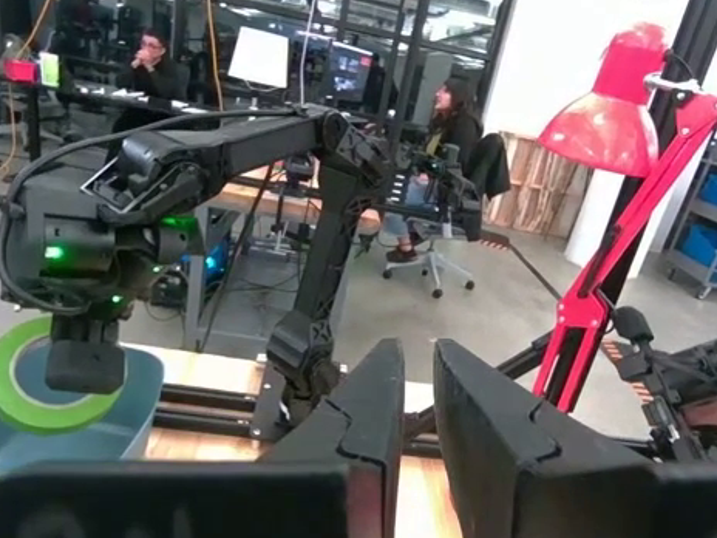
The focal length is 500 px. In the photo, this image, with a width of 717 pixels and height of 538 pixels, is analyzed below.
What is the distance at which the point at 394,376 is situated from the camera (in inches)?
3.33

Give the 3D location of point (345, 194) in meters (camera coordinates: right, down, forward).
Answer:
(-0.016, -0.090, 0.607)

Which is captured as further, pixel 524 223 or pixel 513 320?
pixel 524 223

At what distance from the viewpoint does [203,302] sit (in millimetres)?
2087

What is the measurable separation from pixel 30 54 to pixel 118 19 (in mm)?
671

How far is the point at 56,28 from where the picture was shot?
3.808 meters

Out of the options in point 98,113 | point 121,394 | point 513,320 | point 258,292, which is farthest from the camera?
point 98,113

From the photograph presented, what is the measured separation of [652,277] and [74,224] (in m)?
5.046

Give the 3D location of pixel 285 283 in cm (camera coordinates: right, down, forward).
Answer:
(-40.3, 8.2, 277.8)

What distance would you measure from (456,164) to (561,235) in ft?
9.091

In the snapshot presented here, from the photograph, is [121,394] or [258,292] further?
[258,292]

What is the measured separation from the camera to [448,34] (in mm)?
3786

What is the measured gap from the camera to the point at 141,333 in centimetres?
230.1

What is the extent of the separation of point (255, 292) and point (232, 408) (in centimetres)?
193.6

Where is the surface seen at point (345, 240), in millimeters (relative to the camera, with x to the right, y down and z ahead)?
(-16, -36, 635)

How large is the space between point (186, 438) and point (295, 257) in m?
2.444

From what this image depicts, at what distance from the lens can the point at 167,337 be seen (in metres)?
2.295

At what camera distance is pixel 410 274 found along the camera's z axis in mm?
3459

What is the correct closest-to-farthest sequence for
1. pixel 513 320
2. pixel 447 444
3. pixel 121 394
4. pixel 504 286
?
pixel 447 444 → pixel 121 394 → pixel 513 320 → pixel 504 286

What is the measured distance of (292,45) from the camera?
2.125 m

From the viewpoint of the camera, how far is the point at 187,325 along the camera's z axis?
204.5 cm

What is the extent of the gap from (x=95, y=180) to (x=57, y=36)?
432.4cm

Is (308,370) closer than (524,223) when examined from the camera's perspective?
Yes
